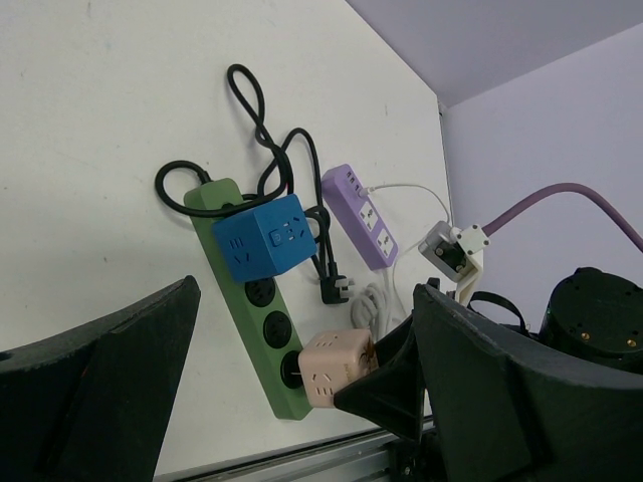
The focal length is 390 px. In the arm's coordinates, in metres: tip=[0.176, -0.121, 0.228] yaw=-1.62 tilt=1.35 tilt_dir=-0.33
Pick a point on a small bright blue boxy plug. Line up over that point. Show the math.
Small bright blue boxy plug: at (264, 240)
Spot straight below the gripper: (82, 329)
Error right in the image ≈ 0.090 m
Error up in the image ≈ 0.075 m
Image right, in the arm's axes = (cos(yaw), sin(yaw)) = (cos(-1.62), sin(-1.62)) = (-0.049, -0.999)
Image up, in the arm's axes = (-sin(yaw), cos(yaw)) = (0.999, -0.049)
Move = error right · image right + error up · image up = 0.090 · (-0.049, -0.999) + 0.075 · (0.999, -0.049) = (0.071, -0.094) m
Target = tip + move = (0.176, -0.121) + (0.071, -0.094) = (0.247, -0.215) m
Distance to move = √(0.071² + (-0.094)²) = 0.118 m
Lined up already (within 0.02 m)? 0.118 ≥ 0.02, so no
